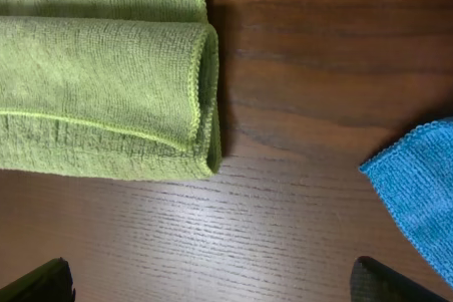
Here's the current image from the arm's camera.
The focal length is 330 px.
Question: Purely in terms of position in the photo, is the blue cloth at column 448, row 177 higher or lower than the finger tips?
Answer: In the photo, the blue cloth at column 448, row 177 appears higher than the finger tips.

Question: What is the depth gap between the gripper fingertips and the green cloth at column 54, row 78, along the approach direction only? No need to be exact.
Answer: The remaining forward travel before the fingers are even with the green cloth at column 54, row 78 is 5 in.

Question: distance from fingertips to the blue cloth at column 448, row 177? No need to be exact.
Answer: The gap between the jaw tips and the blue cloth at column 448, row 177 is about 5 in.

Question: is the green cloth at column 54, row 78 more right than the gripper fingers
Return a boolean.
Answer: false

